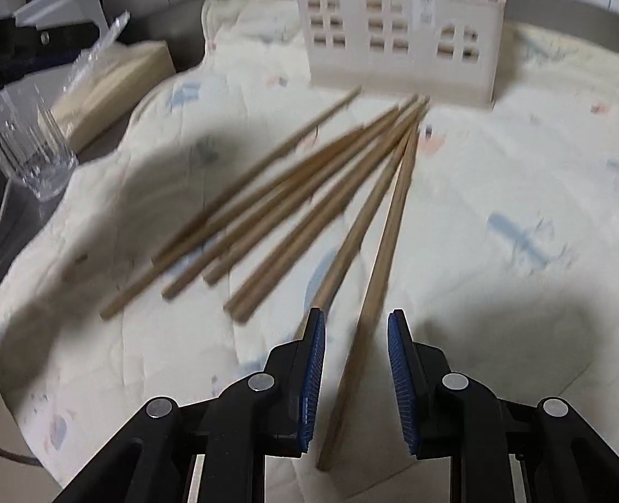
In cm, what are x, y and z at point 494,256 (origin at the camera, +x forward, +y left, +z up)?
(16.5, -10.1, -0.4)

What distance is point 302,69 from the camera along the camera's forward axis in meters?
0.359

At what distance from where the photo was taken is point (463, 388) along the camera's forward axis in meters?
0.072

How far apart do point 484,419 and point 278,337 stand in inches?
4.51

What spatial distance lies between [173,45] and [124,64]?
4.18 inches

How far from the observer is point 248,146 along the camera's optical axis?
0.900 feet

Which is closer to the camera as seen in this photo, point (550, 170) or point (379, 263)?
point (379, 263)

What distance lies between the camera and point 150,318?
0.184 metres

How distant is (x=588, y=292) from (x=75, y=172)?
452mm

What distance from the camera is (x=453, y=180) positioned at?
20.6 cm

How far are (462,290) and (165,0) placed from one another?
63.6cm

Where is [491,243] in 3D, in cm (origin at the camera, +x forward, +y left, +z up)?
(17.1, -10.2, 0.4)

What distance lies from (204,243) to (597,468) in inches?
8.65

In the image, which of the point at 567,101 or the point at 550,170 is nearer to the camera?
the point at 550,170

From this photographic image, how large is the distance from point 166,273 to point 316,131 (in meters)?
0.164

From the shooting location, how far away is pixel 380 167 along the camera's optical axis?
0.742ft

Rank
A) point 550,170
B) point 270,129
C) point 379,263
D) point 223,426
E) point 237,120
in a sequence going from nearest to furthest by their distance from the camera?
point 223,426 → point 379,263 → point 550,170 → point 270,129 → point 237,120

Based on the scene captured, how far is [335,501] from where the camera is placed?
0.361 ft

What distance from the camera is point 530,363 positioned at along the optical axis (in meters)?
0.125

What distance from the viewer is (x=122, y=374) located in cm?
16.4

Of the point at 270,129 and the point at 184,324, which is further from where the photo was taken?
the point at 270,129

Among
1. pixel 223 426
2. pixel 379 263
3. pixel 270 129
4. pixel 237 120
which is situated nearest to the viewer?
pixel 223 426

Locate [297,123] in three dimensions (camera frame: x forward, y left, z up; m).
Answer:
(0.284, 0.013, 0.113)
